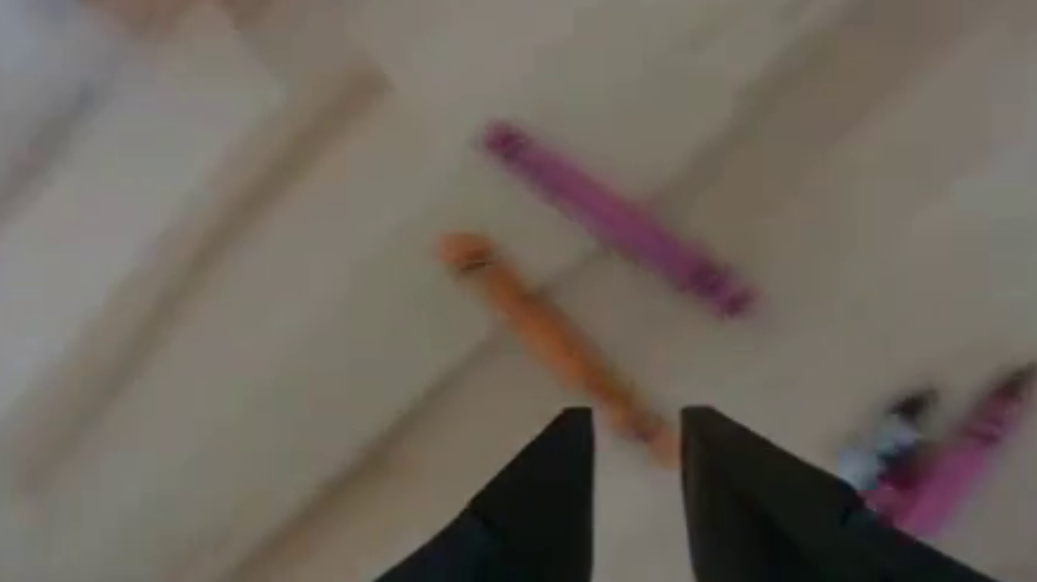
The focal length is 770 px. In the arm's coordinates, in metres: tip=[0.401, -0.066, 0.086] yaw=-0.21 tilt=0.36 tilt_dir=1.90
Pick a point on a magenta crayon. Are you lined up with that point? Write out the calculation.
Magenta crayon: at (623, 223)
Spot straight below the gripper: (685, 377)
Error right in the image ≈ -0.015 m
Error up in the image ≈ 0.040 m
Image right, in the arm's axes = (cos(yaw), sin(yaw)) = (cos(-0.21), sin(-0.21)) = (0.978, -0.208)
Image up, in the arm's axes = (-sin(yaw), cos(yaw)) = (0.208, 0.978)
Move = error right × image right + error up × image up = -0.015 × (0.978, -0.208) + 0.040 × (0.208, 0.978) = (-0.006, 0.042) m
Target = tip + move = (0.401, -0.066) + (-0.006, 0.042) = (0.395, -0.024) m
Length of the move = √((-0.006)² + 0.042²) = 0.042 m
Lined up (within 0.02 m)? 0.042 ≥ 0.02, so no
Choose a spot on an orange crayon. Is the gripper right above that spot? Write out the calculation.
Orange crayon: at (540, 339)
Spot straight below the gripper: (685, 377)
Error right in the image ≈ -0.037 m
Error up in the image ≈ 0.011 m
Image right, in the arm's axes = (cos(yaw), sin(yaw)) = (cos(-0.21), sin(-0.21)) = (0.978, -0.208)
Image up, in the arm's axes = (-sin(yaw), cos(yaw)) = (0.208, 0.978)
Move = error right × image right + error up × image up = -0.037 × (0.978, -0.208) + 0.011 × (0.208, 0.978) = (-0.034, 0.018) m
Target = tip + move = (0.401, -0.066) + (-0.034, 0.018) = (0.367, -0.048) m
Length of the move = √((-0.034)² + 0.018²) = 0.038 m
Lined up (within 0.02 m)? 0.038 ≥ 0.02, so no
